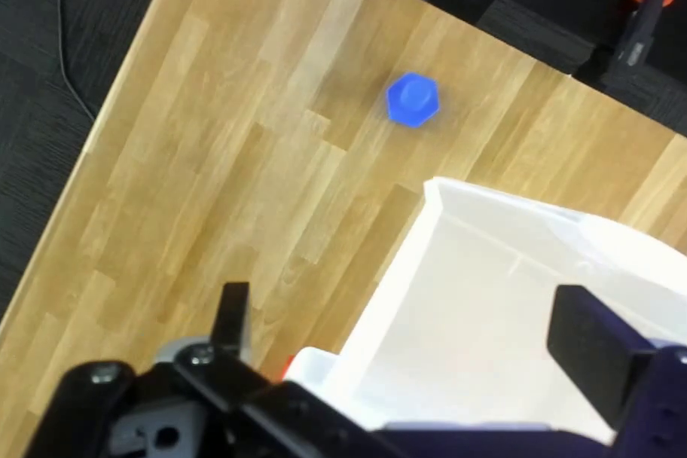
Looking at the blue hexagonal-based plastic peg at pixel (412, 91), how wide is it?
Answer: 49mm
